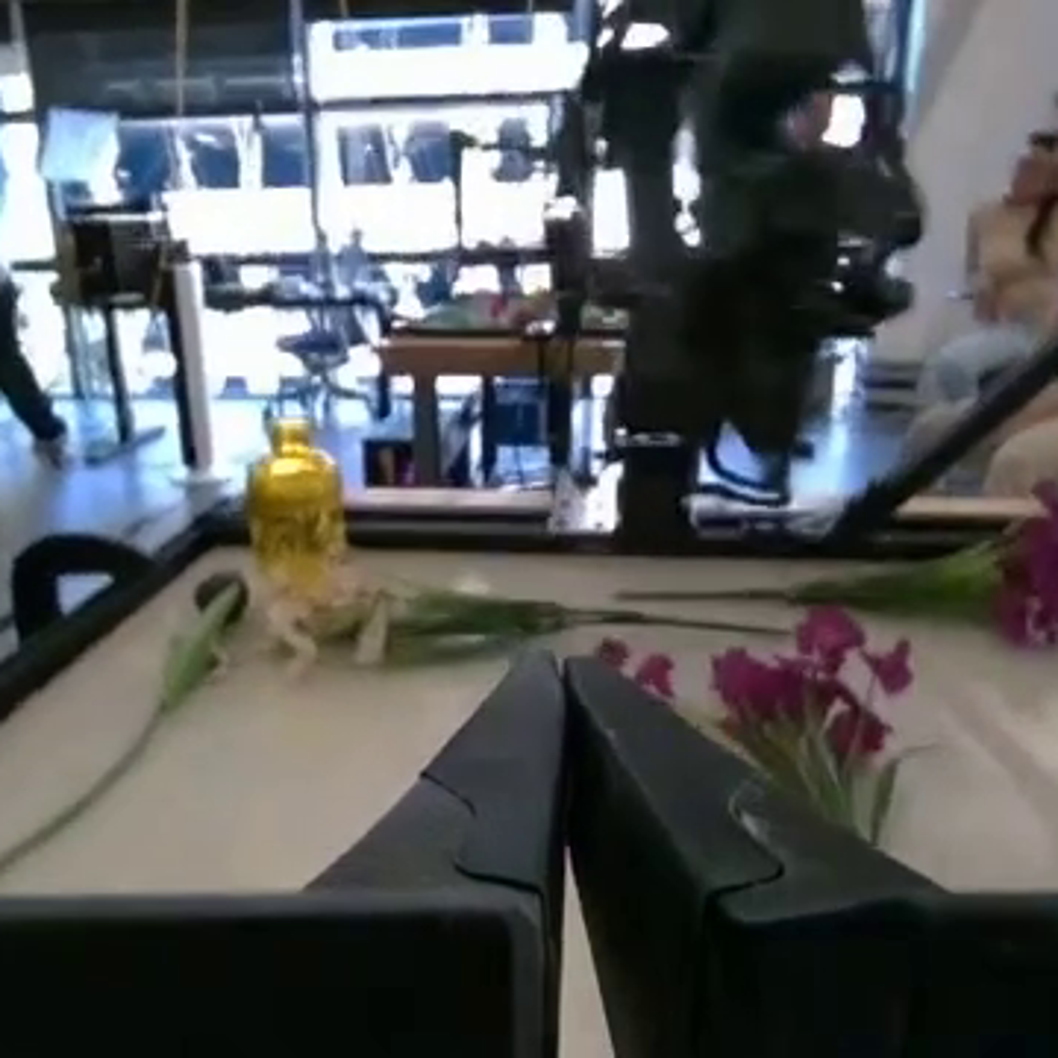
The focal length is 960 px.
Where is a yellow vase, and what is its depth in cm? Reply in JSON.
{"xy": [295, 486], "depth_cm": 65.8}
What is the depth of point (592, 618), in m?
0.61
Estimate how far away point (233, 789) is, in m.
0.45
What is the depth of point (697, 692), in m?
0.53
